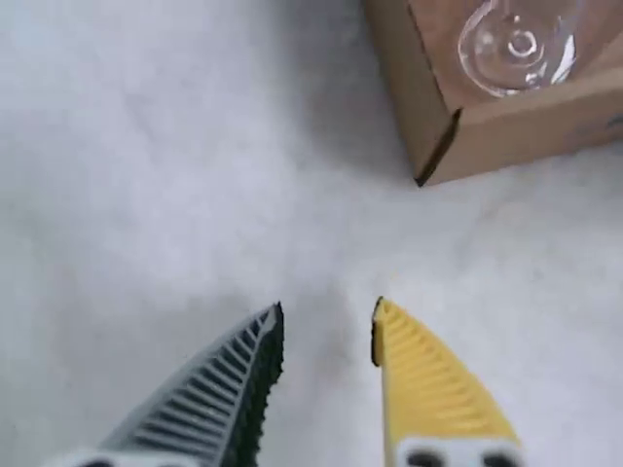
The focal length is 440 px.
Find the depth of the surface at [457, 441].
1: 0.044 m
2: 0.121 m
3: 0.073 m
3
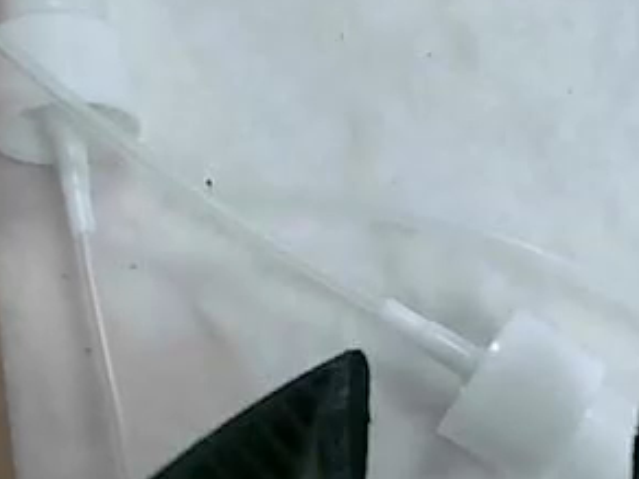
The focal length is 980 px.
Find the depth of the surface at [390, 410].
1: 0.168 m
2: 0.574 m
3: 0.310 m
1
